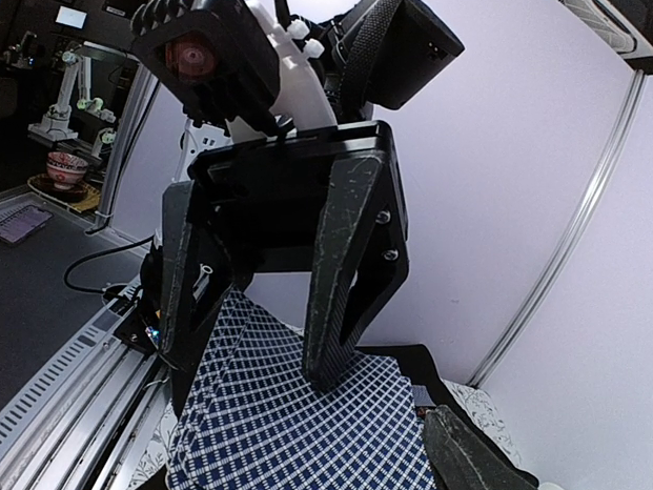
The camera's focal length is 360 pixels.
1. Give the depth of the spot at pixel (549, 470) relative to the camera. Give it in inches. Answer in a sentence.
The camera is separated from the spot at pixel (549, 470) by 20.4 in.
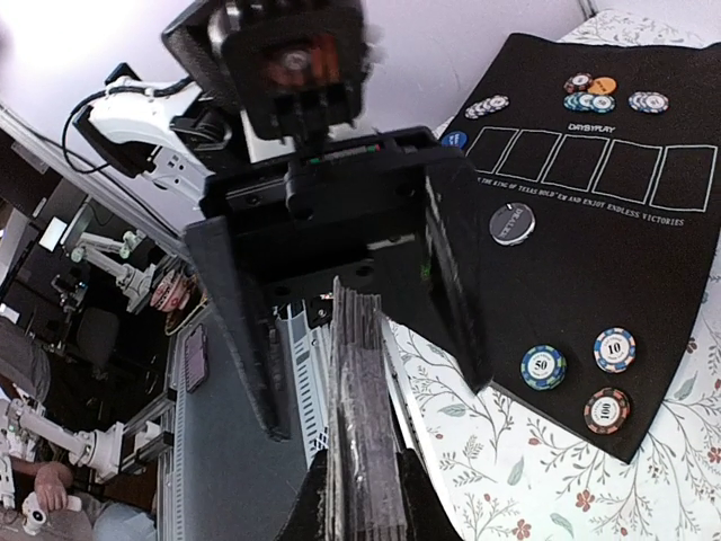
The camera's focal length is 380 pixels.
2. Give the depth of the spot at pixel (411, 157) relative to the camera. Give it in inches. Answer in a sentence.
The camera is separated from the spot at pixel (411, 157) by 5.6 in.
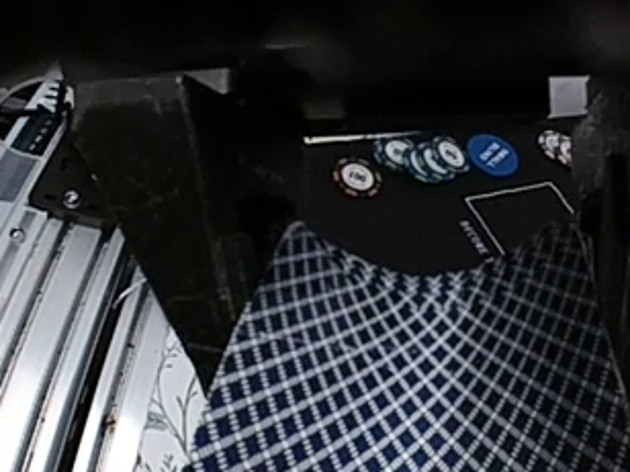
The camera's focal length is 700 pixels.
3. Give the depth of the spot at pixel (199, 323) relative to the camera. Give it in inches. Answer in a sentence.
The camera is separated from the spot at pixel (199, 323) by 3.9 in.
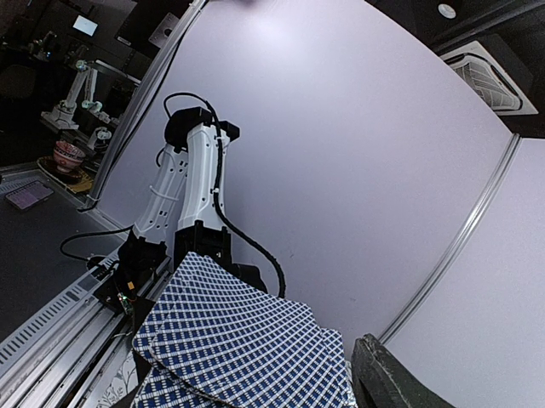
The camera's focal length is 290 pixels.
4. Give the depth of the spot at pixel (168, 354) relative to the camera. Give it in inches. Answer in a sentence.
The camera is separated from the spot at pixel (168, 354) by 2.6 in.
